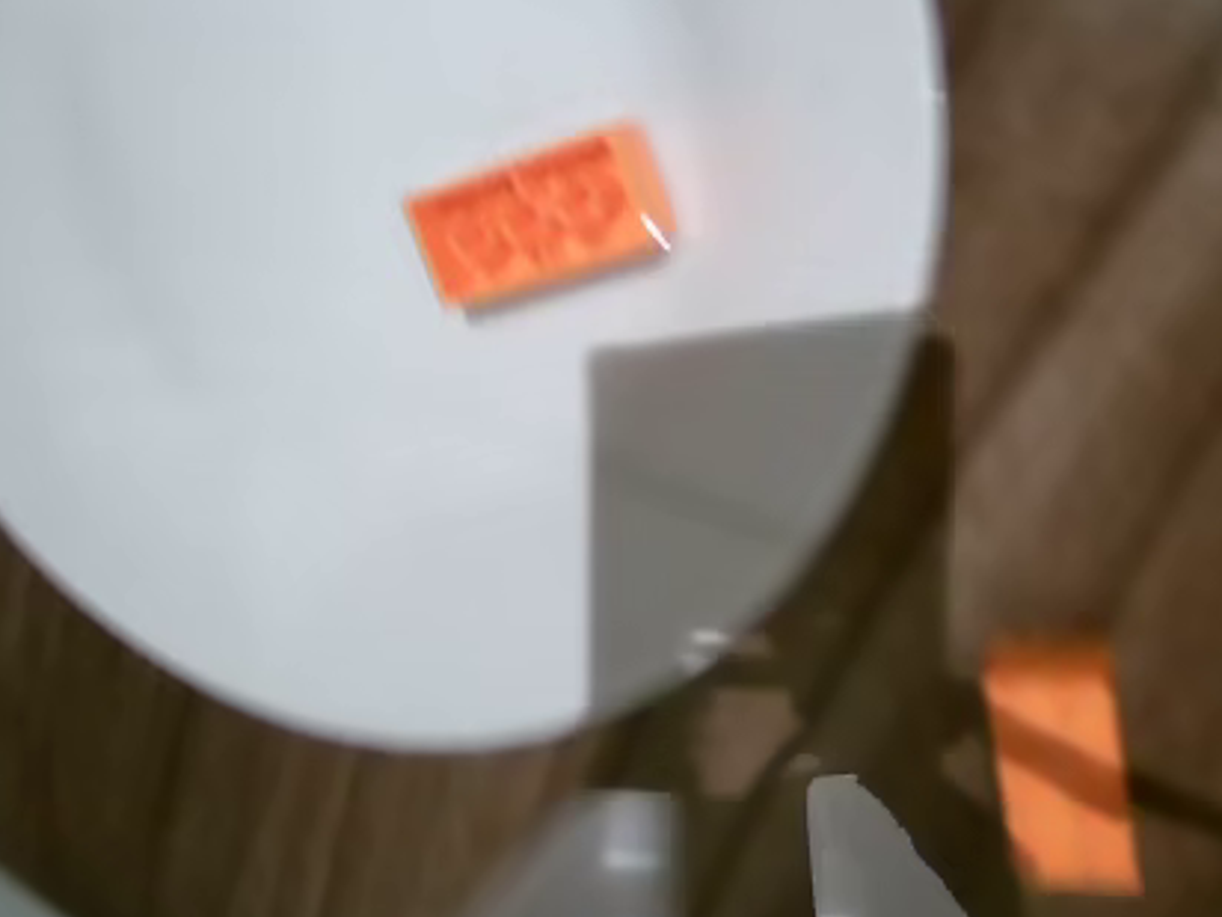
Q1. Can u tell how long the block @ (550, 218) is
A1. 0.038m

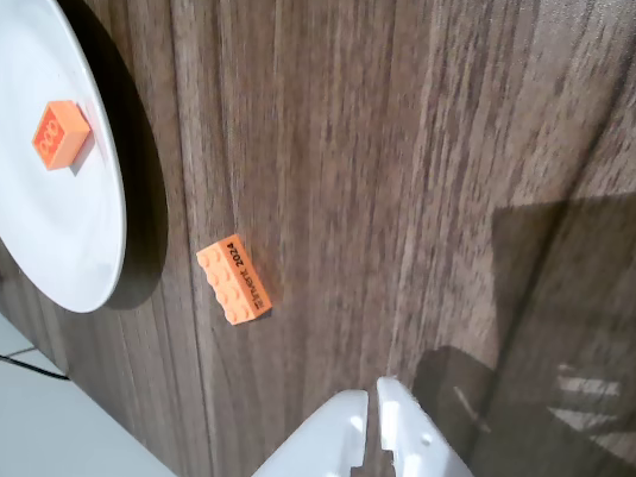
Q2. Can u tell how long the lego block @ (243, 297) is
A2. 0.035m

